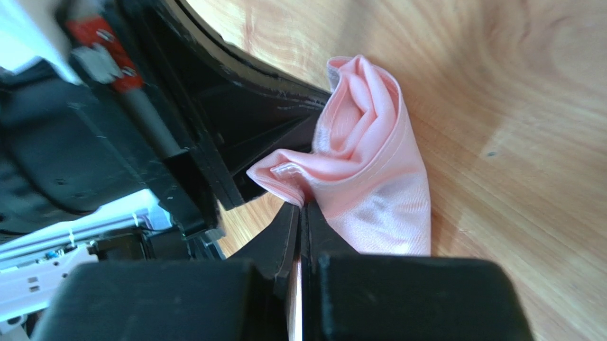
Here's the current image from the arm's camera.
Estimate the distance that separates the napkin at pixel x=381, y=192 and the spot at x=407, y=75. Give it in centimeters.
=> Straight line: 6.0 centimeters.
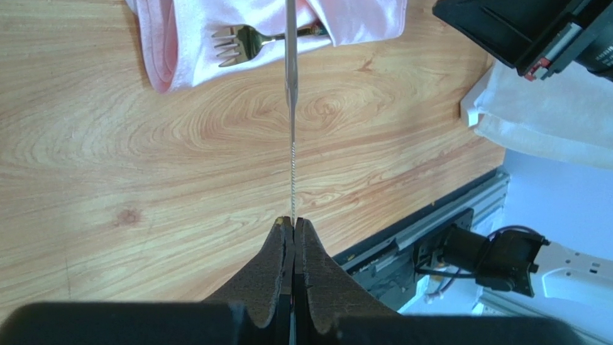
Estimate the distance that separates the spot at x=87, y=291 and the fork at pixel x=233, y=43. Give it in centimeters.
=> Straight line: 18.4 centimeters.
